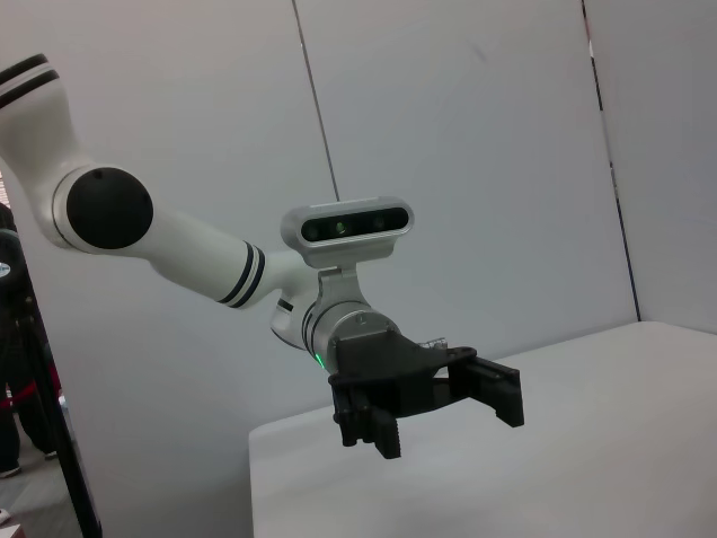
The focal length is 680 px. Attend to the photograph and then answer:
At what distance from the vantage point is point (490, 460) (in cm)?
62.9

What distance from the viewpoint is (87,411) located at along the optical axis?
0.854 metres

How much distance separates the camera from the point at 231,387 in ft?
2.900

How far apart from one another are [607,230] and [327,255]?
23.69 inches

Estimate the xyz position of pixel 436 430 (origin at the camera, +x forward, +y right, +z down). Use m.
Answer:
(0.737, 0.085, 0.174)

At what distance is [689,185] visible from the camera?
0.829 metres

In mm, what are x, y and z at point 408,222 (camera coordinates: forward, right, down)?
(505, 37, -34)

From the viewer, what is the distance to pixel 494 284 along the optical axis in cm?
95.0

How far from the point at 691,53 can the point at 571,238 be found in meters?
0.287

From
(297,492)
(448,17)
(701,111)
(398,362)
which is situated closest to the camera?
(398,362)

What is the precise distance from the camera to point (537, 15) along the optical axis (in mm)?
932

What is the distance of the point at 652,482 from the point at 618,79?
58.2 centimetres

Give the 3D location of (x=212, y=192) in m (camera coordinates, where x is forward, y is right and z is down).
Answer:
(0.866, -0.184, -0.097)

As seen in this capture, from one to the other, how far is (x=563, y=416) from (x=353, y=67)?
1.650 feet

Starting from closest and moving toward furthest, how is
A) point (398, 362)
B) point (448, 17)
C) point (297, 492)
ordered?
point (398, 362)
point (297, 492)
point (448, 17)

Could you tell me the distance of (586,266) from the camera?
3.196ft

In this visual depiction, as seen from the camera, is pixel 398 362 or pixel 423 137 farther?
pixel 423 137

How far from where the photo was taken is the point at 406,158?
911 mm

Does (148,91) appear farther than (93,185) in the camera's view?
Yes

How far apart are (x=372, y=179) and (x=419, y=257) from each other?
0.405 feet

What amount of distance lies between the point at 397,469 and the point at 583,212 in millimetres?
500

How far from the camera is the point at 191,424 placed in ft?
2.878

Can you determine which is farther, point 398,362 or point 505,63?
point 505,63
